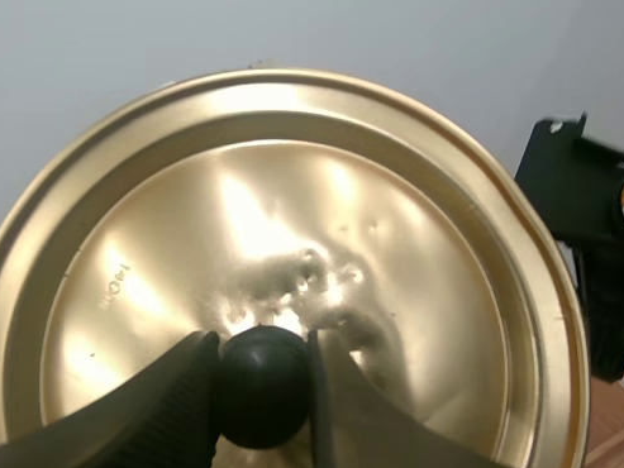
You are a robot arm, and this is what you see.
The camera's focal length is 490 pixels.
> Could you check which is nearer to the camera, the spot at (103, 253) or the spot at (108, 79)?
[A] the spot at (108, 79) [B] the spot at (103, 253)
[B]
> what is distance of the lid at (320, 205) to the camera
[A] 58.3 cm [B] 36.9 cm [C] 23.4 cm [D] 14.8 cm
[D]
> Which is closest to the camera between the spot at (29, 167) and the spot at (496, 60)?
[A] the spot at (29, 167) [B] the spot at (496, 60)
[A]
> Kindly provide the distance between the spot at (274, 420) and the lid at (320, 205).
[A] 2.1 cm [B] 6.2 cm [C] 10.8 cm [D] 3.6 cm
[B]
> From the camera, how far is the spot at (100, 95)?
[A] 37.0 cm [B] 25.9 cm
[A]
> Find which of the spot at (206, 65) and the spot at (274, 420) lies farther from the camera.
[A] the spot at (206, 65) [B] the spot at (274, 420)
[A]
